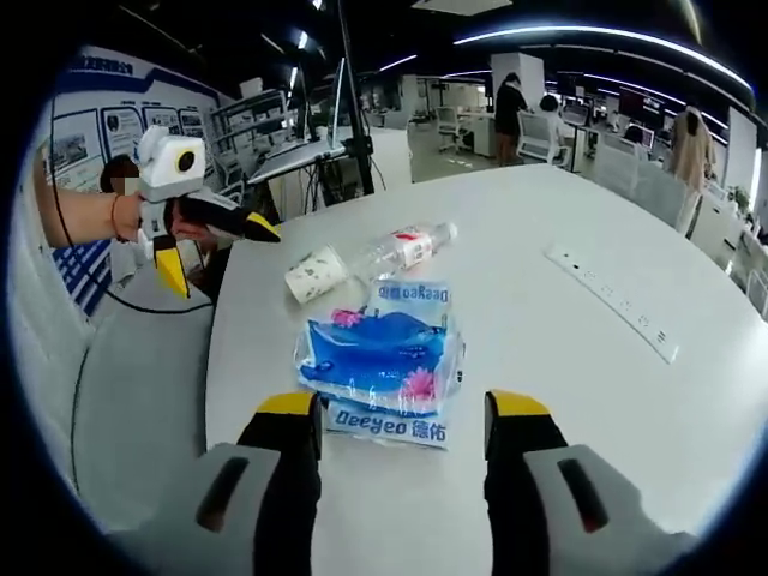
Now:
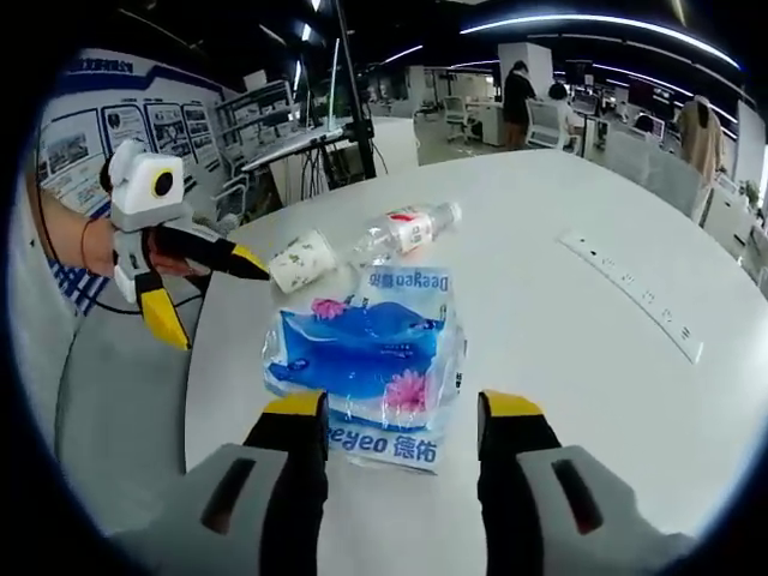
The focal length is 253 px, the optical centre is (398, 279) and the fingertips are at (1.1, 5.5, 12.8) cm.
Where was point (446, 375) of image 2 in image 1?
[451, 372]
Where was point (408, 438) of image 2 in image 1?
[423, 422]
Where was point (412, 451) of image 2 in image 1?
[426, 432]
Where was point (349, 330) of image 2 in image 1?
[367, 336]
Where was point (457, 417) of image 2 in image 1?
[460, 406]
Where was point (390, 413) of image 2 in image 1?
[407, 402]
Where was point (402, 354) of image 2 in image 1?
[415, 355]
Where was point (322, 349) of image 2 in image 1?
[346, 352]
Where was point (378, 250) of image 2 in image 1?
[385, 265]
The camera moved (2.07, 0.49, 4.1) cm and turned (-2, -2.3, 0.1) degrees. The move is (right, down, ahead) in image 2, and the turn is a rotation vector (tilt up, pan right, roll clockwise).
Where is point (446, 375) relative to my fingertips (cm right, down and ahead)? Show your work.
Match in image 1: (451, 372)
Lens distortion: too large to triangulate
Depth ≈ 17.3 cm
Right of the camera ≈ 3.5 cm
Down from the camera ≈ 7.0 cm
Offset = (right, down, depth) − fingertips = (3.5, 7.0, 17.3) − (1.1, 5.5, 12.8) = (2.4, 1.5, 4.5) cm
Would the fingertips close on that exact spot? no
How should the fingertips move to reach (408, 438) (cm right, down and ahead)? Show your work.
Match in image 1: (423, 422)
Lens distortion: too large to triangulate
Depth ≈ 14.2 cm
Right of the camera ≈ 0.7 cm
Down from the camera ≈ 10.4 cm
Offset = (right, down, depth) − fingertips = (0.7, 10.4, 14.2) − (1.1, 5.5, 12.8) = (-0.4, 4.9, 1.4) cm
Would the fingertips close on that exact spot? no
